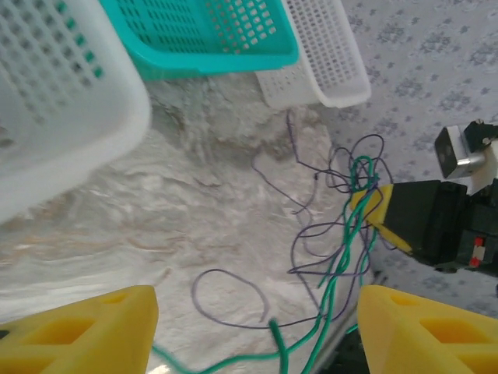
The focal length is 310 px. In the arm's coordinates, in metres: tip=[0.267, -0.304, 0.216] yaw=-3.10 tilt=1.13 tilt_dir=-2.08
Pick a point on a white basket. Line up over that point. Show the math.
White basket: pixel (75, 105)
Spot straight below the gripper: (49, 316)
Error right in the picture: about -0.037 m (measured parallel to the ground, though from here the point appears right of the landing spot)
Error up in the picture: about 0.129 m
Picture right, in the arm's axes = (cos(yaw), sin(yaw)) = (cos(-3.10), sin(-3.10)) = (-0.999, -0.042)
Picture up, in the arm's axes = (-sin(yaw), cos(yaw)) = (0.042, -0.999)
Move = error right * picture right + error up * picture up = -0.037 * (-0.999, -0.042) + 0.129 * (0.042, -0.999) = (0.042, -0.127) m
New position = tip + move = (0.267, -0.304) + (0.042, -0.127) = (0.309, -0.431) m
Distance to move = sqrt(0.042^2 + (-0.127)^2) = 0.134 m
Already lined up (within 0.02 m)? 0.134 >= 0.02, so no
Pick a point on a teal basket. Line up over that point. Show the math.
Teal basket: pixel (173, 38)
Spot straight below the gripper: (49, 316)
Error right in the picture: about 0.050 m
Error up in the picture: about 0.313 m
Picture right, in the arm's axes = (cos(yaw), sin(yaw)) = (cos(-3.10), sin(-3.10)) = (-0.999, -0.042)
Picture up, in the arm's axes = (-sin(yaw), cos(yaw)) = (0.042, -0.999)
Move = error right * picture right + error up * picture up = 0.050 * (-0.999, -0.042) + 0.313 * (0.042, -0.999) = (-0.037, -0.315) m
New position = tip + move = (0.267, -0.304) + (-0.037, -0.315) = (0.230, -0.619) m
Distance to move = sqrt((-0.037)^2 + (-0.315)^2) = 0.317 m
Already lined up (within 0.02 m)? 0.317 >= 0.02, so no
